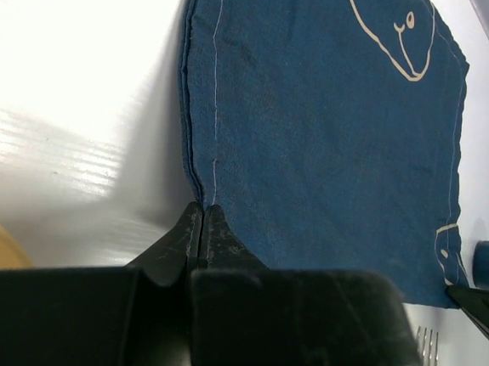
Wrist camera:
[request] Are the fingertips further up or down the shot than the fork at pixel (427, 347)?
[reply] up
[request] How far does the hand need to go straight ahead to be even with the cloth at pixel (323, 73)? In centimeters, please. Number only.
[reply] 14.9
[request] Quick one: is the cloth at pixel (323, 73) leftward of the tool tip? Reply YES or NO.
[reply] NO
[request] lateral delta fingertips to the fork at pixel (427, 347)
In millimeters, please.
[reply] right: 256
